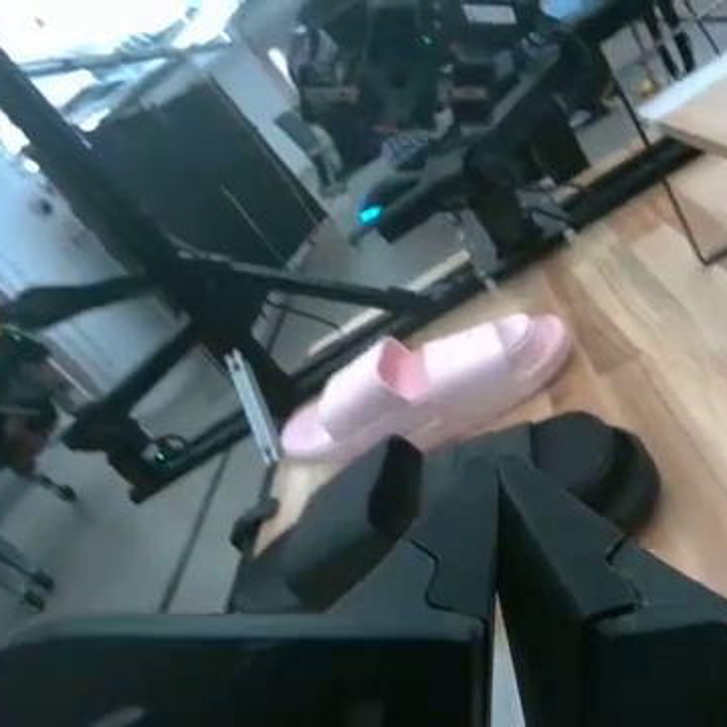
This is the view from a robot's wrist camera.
* **side offset from the gripper to the pink slide:** 0.01 m left
* **forward reach from fingertips to the pink slide:** 0.42 m
